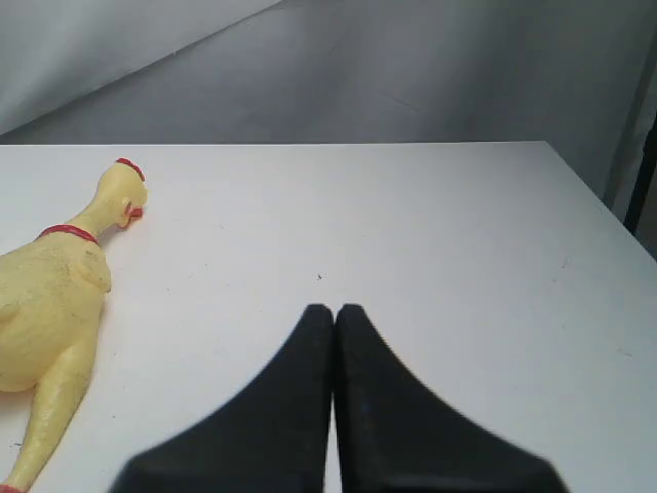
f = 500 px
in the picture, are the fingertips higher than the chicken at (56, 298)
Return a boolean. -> False
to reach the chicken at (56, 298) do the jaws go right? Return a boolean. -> False
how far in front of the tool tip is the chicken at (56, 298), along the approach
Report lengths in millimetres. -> 191
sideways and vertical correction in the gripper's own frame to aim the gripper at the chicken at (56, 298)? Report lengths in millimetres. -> 172 left / 84 down
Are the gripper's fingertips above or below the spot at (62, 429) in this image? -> Above
